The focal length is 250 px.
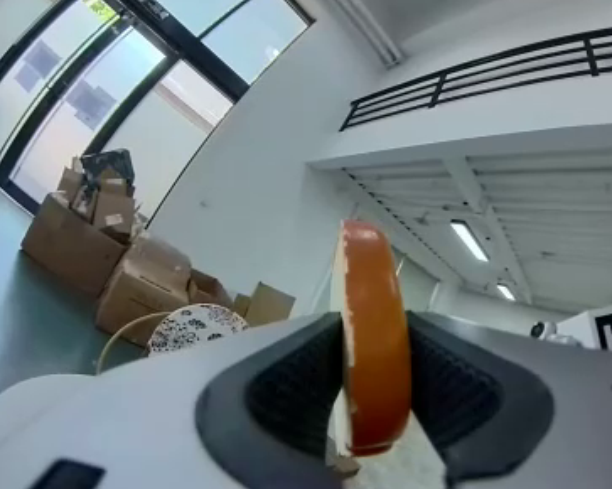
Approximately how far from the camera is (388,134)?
228.0 cm

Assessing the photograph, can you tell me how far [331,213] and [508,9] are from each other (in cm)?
395.7

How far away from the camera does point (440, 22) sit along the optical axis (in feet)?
8.83

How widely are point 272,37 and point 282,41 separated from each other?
0.16 m

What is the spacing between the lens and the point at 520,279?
11.852ft

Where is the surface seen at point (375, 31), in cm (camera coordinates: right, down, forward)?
(95.1, -328.5, 297.1)

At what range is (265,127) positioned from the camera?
2972mm

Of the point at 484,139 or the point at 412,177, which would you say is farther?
the point at 412,177

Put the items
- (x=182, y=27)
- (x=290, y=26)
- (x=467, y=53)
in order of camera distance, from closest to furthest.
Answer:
(x=467, y=53) → (x=182, y=27) → (x=290, y=26)

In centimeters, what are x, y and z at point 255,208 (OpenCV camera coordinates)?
(-61.3, -42.3, 308.0)

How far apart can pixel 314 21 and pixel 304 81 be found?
3.948ft

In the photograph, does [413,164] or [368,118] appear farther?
[368,118]

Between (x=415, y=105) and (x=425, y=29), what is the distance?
7.047 ft

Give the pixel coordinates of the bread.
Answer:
(376, 344)

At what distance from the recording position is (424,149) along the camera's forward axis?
1888 millimetres

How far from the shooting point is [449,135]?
1.66 m

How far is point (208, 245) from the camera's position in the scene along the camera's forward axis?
2.89m

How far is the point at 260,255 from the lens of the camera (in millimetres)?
3206
